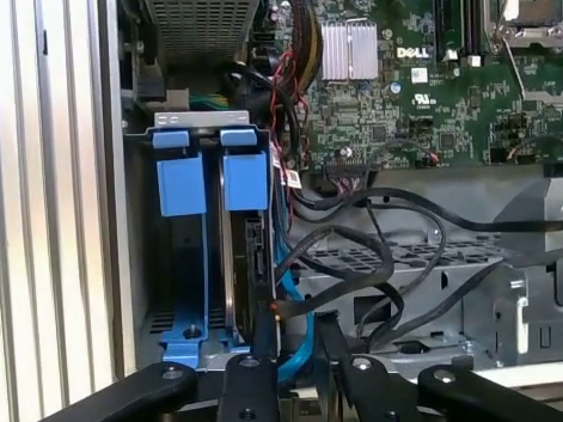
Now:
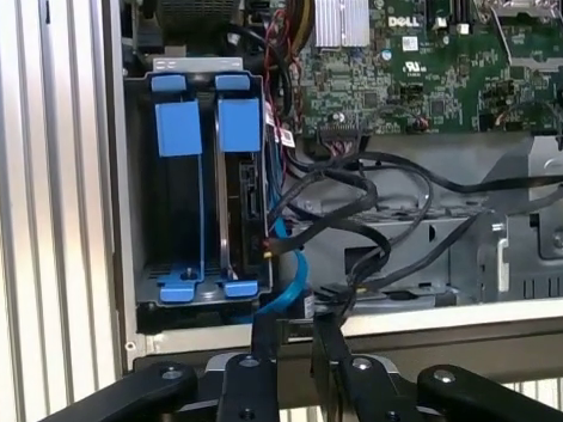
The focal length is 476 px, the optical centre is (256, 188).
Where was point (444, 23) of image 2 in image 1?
[454, 55]
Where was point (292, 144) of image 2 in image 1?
[298, 183]
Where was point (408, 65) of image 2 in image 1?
[417, 97]
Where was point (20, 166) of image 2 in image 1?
[17, 204]
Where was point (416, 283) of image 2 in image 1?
[428, 333]
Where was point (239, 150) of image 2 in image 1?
[246, 208]
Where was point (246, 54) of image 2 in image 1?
[250, 90]
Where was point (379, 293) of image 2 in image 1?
[390, 345]
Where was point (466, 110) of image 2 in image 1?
[477, 143]
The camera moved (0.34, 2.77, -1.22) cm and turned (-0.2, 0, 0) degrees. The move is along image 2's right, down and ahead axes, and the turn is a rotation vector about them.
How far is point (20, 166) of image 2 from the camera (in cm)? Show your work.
Match in image 1: (17, 204)
Lens distortion: small
Corrected for the turn = (17, 204) rotated by (0.2, 0, 0) degrees = (17, 202)
Shift in y = 202 − 166 = 36 px
Pixels from centre = 202 − 188 = 14 px
Depth = (focal length × move down − pixels from centre × move ahead) / shift = (476 × 2.77 − 14 × (-1.22)) / 36 = (1318.52 − (-17.08)) / 36 = 1335.6 / 36 = 37.1 cm
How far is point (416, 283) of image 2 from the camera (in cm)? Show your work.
Match in image 1: (428, 333)
Lens distortion: small
Corrected for the turn = (428, 333) rotated by (0.2, 0, 0) degrees = (428, 331)
Shift in y = 331 − 283 = 48 px
Pixels from centre = 331 − 188 = 143 px
Depth = (focal length × move down − pixels from centre × move ahead) / shift = (476 × 2.77 − 143 × (-1.22)) / 48 = (1318.52 − (-174.46)) / 48 = 1492.98 / 48 = 31.1 cm
